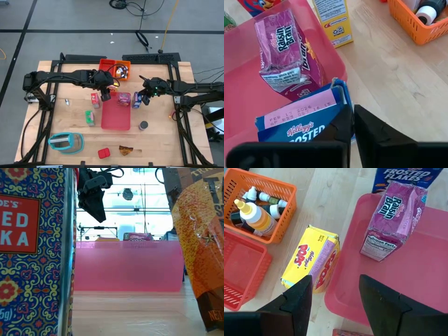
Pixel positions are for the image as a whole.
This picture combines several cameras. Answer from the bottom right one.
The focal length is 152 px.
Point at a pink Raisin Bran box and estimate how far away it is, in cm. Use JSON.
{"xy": [393, 219], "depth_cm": 16.3}
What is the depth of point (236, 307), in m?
0.237
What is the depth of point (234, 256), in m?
0.312
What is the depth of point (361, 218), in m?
0.290
